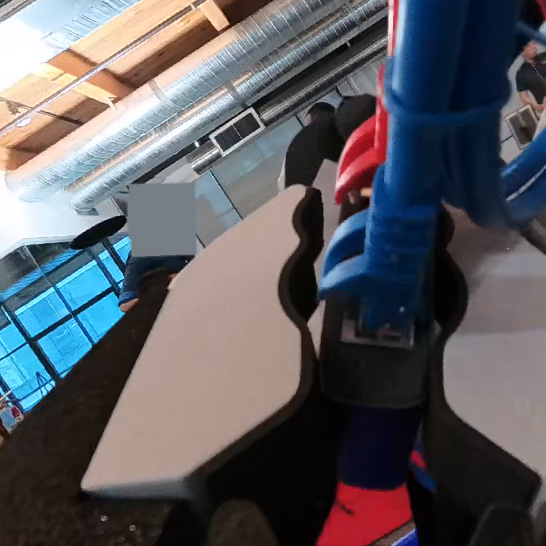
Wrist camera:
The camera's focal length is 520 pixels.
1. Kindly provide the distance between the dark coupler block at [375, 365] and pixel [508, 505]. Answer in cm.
Close to 4.0 centimetres.
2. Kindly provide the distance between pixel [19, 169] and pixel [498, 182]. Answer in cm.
Close to 569.6 centimetres.
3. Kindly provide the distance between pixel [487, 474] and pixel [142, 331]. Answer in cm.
Close to 5.7 centimetres.
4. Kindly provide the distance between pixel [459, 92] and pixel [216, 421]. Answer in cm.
Close to 5.5 centimetres.
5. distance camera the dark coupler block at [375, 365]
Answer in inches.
3.8 inches, roughly.
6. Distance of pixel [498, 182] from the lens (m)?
0.076 metres from the camera.
